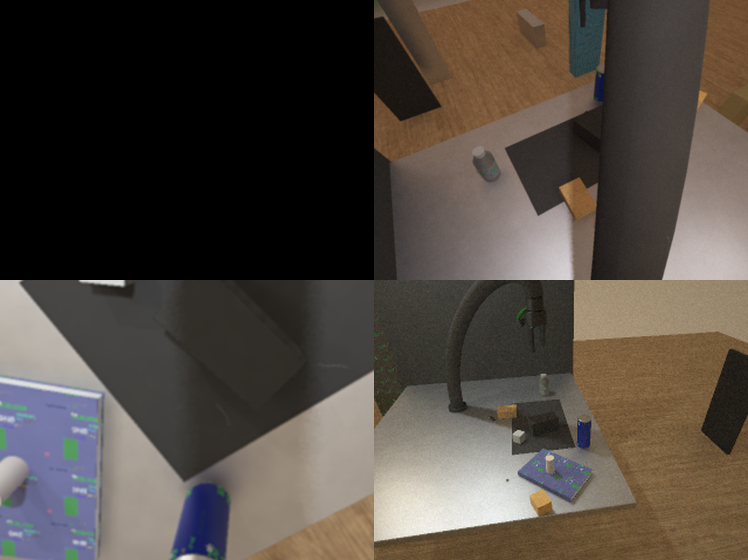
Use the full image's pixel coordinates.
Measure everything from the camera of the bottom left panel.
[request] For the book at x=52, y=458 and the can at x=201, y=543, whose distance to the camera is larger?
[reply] The book.
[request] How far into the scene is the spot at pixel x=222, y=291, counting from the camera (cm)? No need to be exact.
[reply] 35cm.
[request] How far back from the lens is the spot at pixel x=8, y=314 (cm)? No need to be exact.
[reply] 45cm.
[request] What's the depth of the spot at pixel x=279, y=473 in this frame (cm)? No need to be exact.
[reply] 48cm.
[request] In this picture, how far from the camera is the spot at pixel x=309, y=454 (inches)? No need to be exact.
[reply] 18in.
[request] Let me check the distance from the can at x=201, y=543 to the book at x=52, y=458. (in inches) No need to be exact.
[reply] 8in.
